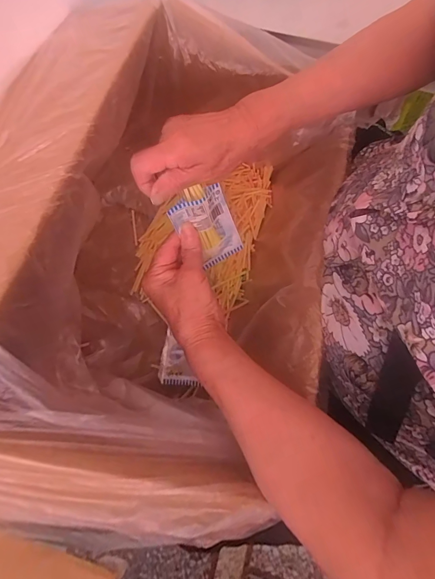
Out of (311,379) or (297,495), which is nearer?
(297,495)

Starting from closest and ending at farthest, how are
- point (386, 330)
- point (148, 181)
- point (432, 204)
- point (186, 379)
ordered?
point (432, 204) → point (386, 330) → point (148, 181) → point (186, 379)

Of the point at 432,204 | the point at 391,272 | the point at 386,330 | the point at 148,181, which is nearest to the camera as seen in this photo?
the point at 432,204

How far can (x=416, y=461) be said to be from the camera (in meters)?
0.33

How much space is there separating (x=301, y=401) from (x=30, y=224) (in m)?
0.25

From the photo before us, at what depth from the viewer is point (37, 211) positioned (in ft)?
0.83

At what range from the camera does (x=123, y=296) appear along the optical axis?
1.703 ft

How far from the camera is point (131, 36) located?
29.4cm

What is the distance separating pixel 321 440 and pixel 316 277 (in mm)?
138

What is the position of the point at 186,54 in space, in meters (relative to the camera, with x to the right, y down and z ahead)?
(-0.034, -0.253, 0.334)

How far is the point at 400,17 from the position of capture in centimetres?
26.1

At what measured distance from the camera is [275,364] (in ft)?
1.24

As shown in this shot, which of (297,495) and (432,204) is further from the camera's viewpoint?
(297,495)

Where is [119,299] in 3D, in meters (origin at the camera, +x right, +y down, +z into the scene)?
(-0.134, 0.007, 0.514)

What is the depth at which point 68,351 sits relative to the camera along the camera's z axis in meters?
0.36

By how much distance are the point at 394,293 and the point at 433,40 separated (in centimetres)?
23.0

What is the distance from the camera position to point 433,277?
0.20 meters

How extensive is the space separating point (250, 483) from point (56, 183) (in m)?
0.27

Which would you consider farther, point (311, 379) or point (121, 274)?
point (121, 274)

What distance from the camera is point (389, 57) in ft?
0.88

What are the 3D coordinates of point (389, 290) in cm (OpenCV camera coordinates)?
(12.3, -0.1, 24.2)

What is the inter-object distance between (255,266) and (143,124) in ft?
0.85

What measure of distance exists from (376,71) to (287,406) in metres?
0.30
